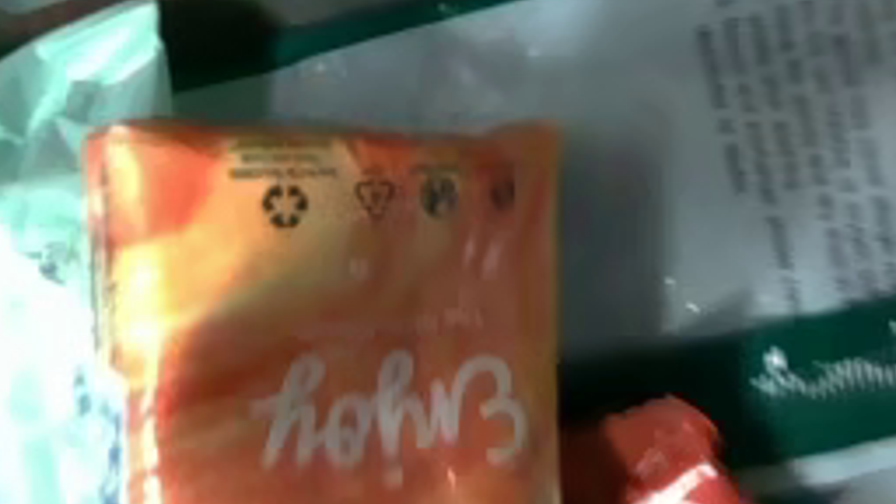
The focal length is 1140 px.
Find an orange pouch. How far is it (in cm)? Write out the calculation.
Position in the image: (323, 264)
Endpoints: (128, 465), (554, 460)
Span in the image = sqrt((554 - 128)**2 + (465 - 460)**2) = 426 px
Physical span ~ 4.7 cm
Distance from the camera = focal length * physical span / span in the image = 1140 * 4.7 / 426 = 12.6 cm
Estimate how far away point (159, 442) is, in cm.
11.2
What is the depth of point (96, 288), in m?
0.114
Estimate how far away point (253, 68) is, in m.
0.158
